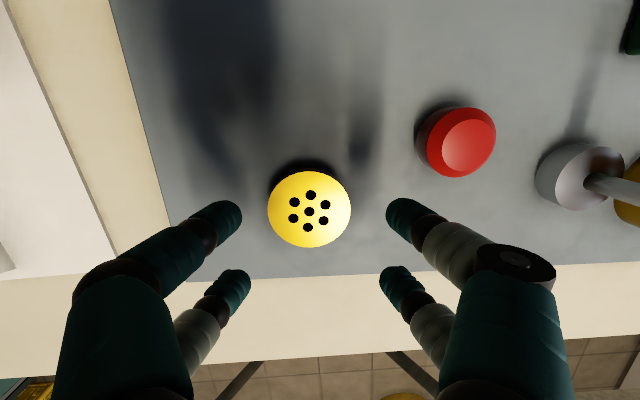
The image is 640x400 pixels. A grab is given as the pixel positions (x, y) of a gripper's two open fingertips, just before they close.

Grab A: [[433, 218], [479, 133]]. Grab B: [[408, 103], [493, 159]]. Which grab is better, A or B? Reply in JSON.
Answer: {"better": "B", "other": "finger_hits_object"}

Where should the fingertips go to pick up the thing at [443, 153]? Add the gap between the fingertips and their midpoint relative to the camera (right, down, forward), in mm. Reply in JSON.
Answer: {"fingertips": [[426, 184], [470, 88]], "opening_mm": 64, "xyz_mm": [82, -39, 168]}

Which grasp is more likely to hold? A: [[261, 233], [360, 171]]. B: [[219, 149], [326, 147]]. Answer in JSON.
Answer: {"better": "A", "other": "misses"}

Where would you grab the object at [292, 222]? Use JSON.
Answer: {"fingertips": [[256, 203], [363, 204]]}

